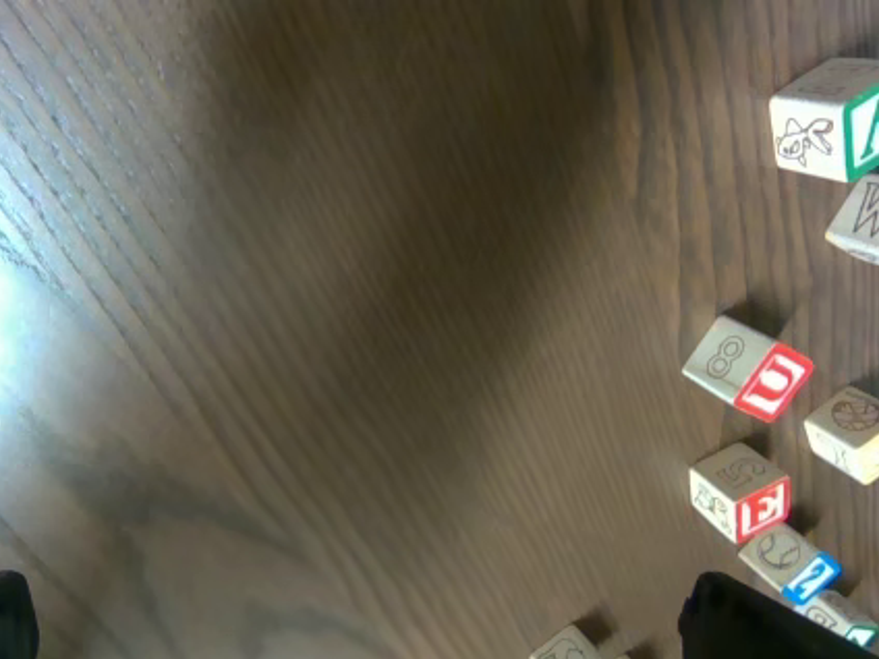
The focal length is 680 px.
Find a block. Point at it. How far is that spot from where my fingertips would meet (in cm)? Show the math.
Where the fingertips would meet: pixel (345, 612), depth: about 9.5 cm
Block: pixel (842, 112), depth: about 22.5 cm
Ahead = object depth - fingertip depth = 22.5 - 9.5 = 13.0 cm
Right of the fingertips: about 16.6 cm
Down from the fingertips: about -12.2 cm
Straight-line distance = sqrt(ahead^2 + right^2 + down^2) = sqrt(13.0^2 + 16.6^2 + (-12.2)^2) = 24.4 cm
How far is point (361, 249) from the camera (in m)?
0.228
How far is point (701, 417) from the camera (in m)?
0.316
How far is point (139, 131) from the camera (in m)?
0.192
